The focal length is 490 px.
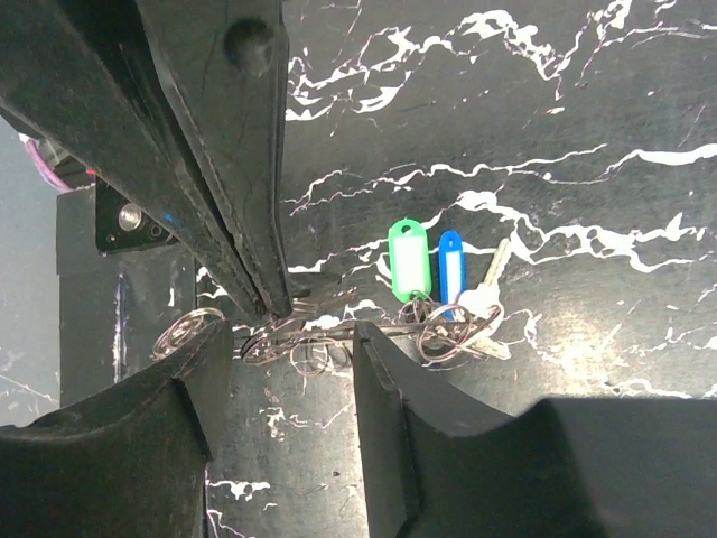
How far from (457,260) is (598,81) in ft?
0.398

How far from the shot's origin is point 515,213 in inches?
10.76

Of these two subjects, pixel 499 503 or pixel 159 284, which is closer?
pixel 499 503

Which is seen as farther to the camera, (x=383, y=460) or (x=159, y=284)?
(x=159, y=284)

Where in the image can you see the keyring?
(300,342)

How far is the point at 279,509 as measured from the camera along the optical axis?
28.5 centimetres

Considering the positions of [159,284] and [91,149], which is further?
[159,284]

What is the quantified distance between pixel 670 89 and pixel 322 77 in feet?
0.633

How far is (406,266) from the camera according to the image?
0.283 metres

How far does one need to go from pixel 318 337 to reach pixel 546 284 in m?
0.129

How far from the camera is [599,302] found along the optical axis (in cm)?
25.7

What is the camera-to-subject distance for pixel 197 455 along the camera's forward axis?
9.6cm

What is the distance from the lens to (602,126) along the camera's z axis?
0.878ft

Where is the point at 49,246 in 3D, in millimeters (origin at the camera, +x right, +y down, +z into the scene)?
(-243, -18, 360)

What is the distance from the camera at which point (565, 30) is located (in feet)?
0.917

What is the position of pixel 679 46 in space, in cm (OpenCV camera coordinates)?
(16.3, -11.4, 26.3)

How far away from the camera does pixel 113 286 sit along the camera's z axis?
1.110 ft

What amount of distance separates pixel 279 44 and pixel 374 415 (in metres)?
0.068
